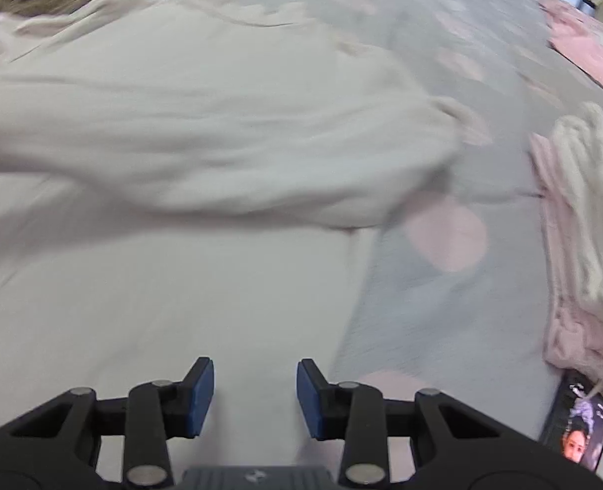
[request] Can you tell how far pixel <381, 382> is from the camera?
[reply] about 18.5 centimeters
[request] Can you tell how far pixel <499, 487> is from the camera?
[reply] about 4.6 centimeters
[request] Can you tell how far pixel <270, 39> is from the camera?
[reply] about 34.4 centimeters
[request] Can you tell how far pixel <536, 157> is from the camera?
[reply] about 32.4 centimeters
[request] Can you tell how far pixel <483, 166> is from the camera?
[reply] about 29.4 centimeters
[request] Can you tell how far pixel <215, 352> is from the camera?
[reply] about 17.8 centimeters
